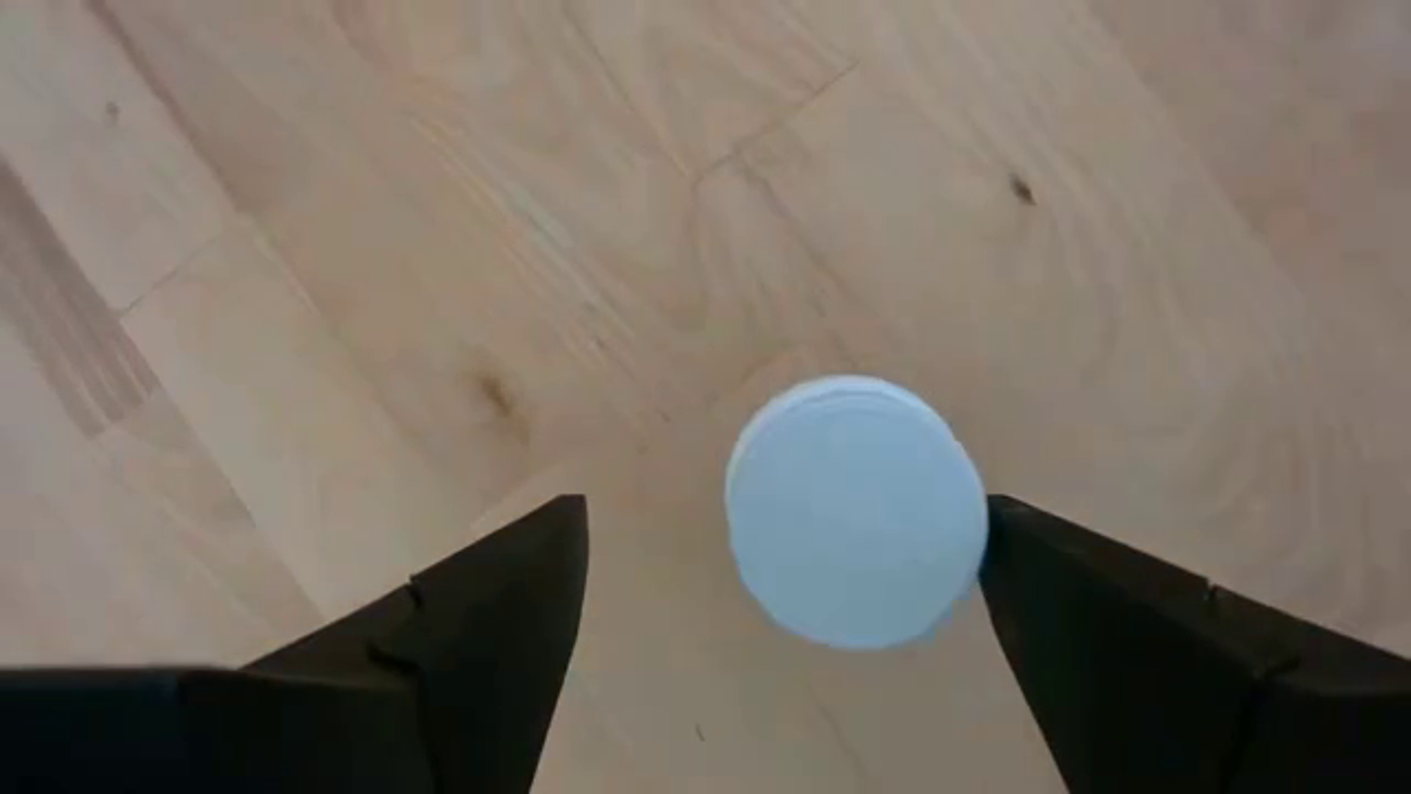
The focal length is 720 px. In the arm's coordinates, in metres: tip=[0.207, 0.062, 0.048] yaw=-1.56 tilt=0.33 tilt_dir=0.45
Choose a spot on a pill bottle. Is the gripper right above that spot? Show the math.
Pill bottle: pixel (856, 512)
Where the gripper would land: (776, 521)
Offset right in the picture ≈ 0.012 m
Offset up in the picture ≈ 0.004 m
Picture right, in the arm's axes = (cos(yaw), sin(yaw)) = (cos(-1.56), sin(-1.56)) = (0.011, -1.000)
Picture up, in the arm's axes = (-sin(yaw), cos(yaw)) = (1.000, 0.011)
Move = offset right × picture right + offset up × picture up = 0.012 × (0.011, -1.000) + 0.004 × (1.000, 0.011) = (0.004, -0.012) m
Goal = tip + move = (0.207, 0.062) + (0.004, -0.012) = (0.211, 0.050) m
Distance to move = √(0.004² + (-0.012)²) = 0.013 m
Lined up (within 0.02 m)? 0.013 < 0.02, so yes
